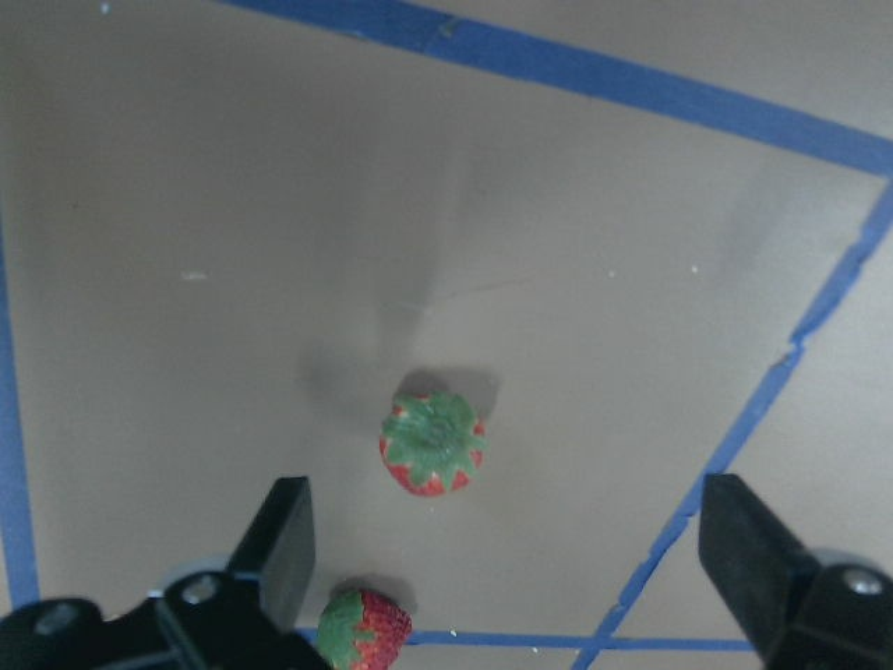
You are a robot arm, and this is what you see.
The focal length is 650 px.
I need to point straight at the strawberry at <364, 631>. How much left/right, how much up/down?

left 47 mm; down 86 mm

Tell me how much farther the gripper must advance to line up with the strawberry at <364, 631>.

~63 mm

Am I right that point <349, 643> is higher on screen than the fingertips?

no

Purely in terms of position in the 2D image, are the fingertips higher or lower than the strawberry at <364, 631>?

higher

